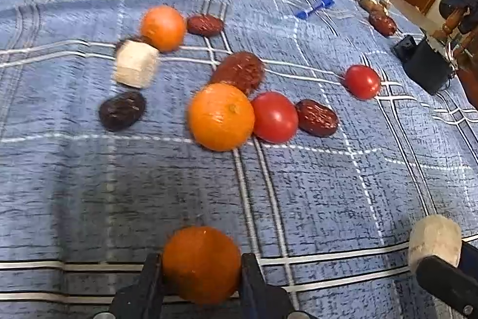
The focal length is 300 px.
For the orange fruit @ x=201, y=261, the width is 2.9 centimetres.
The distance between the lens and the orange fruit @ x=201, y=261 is 10.6 centimetres.
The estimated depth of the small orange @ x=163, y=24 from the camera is 17.9 centimetres.
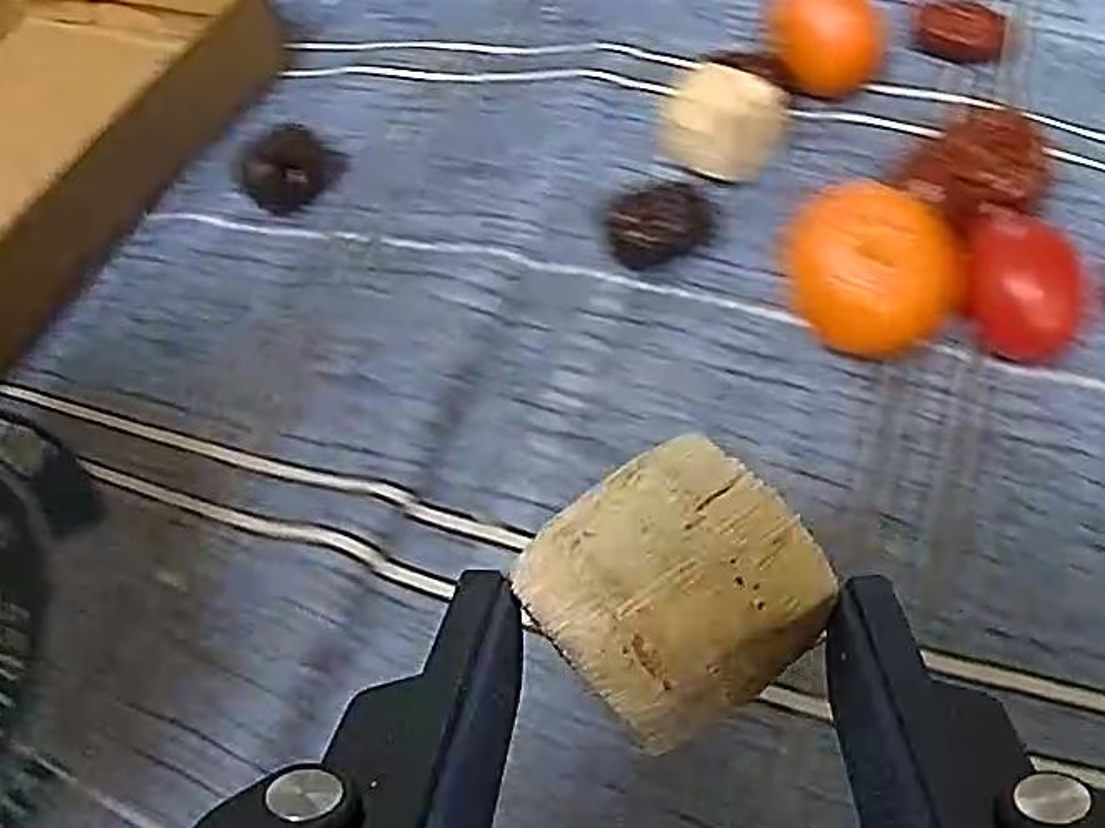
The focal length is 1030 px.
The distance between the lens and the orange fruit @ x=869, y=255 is 20.5 centimetres.
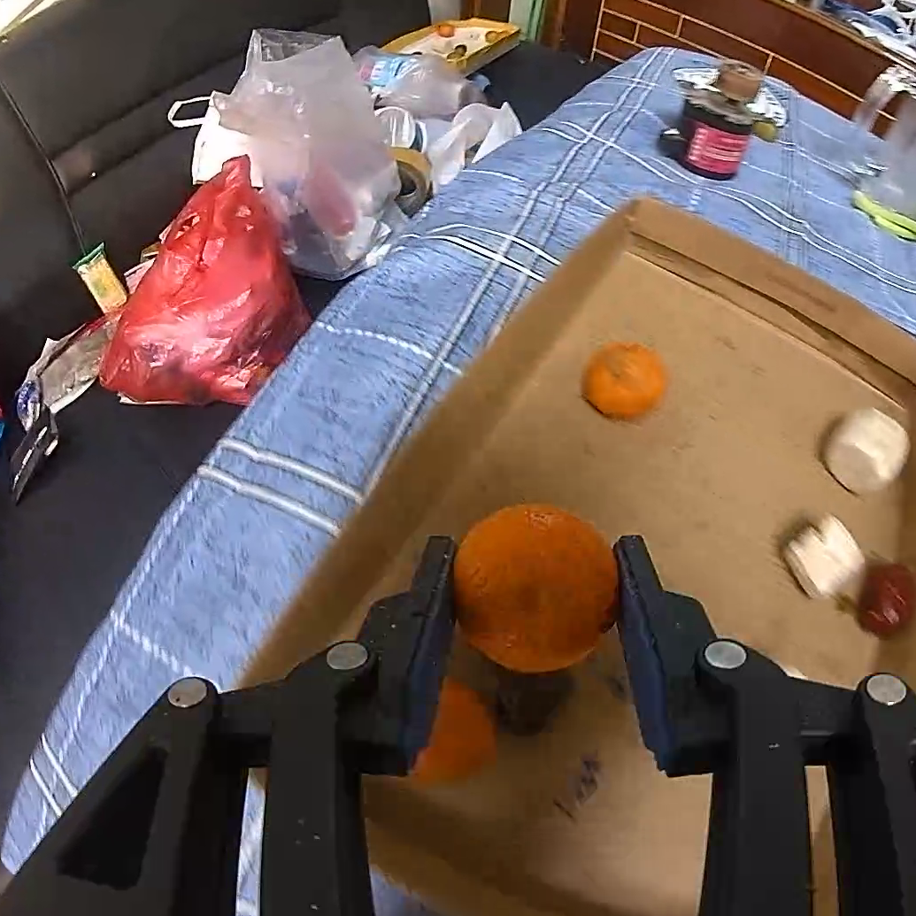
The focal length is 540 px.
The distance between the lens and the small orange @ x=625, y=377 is 20.9 centimetres.
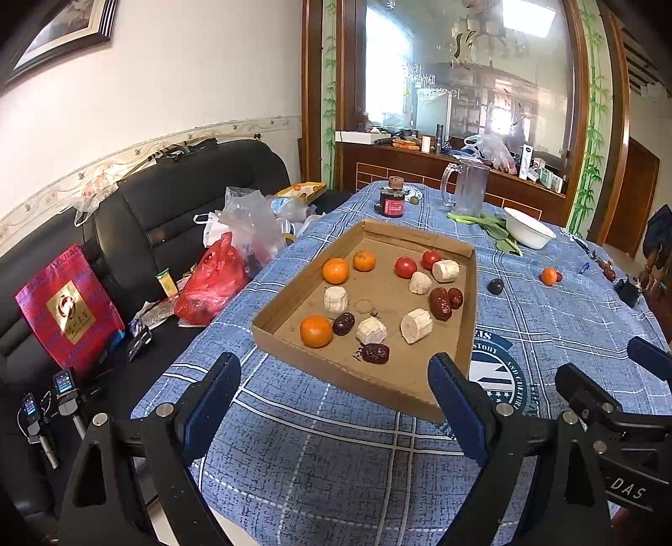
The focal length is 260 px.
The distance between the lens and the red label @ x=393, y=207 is 54.8 centimetres.
